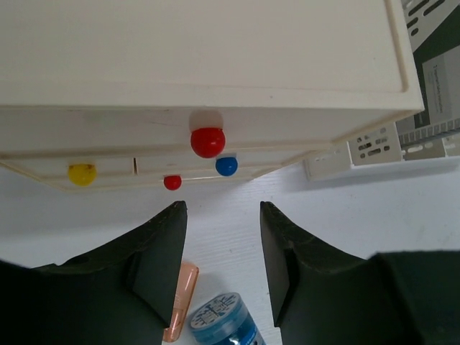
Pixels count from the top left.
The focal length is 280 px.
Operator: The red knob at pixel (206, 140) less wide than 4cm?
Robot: yes
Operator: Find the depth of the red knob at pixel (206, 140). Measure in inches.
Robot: 5.8in
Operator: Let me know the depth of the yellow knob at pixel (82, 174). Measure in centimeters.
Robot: 19.8cm
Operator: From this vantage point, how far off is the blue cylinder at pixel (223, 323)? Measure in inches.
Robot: 10.8in
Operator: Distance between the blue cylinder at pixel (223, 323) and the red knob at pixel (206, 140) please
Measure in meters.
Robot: 0.205m
